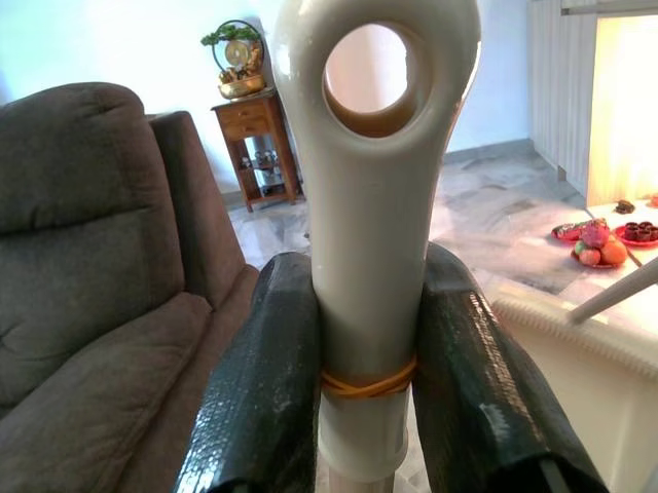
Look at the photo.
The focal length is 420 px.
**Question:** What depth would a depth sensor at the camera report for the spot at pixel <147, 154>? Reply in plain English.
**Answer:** Estimated at 30.5in.

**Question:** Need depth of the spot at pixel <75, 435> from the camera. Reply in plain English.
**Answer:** About 20.1in.

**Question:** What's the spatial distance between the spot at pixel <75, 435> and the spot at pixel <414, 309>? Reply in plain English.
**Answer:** They're about 23.1in apart.

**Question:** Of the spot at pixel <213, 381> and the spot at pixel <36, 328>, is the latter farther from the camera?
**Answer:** yes

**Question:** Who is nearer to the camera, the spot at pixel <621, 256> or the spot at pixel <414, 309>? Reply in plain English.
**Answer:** It looks like the spot at pixel <414, 309> is nearer.

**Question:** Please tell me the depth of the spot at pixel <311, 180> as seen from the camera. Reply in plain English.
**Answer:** Maybe 2.6in.

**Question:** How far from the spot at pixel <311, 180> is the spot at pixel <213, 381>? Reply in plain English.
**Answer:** About 1.3in apart.

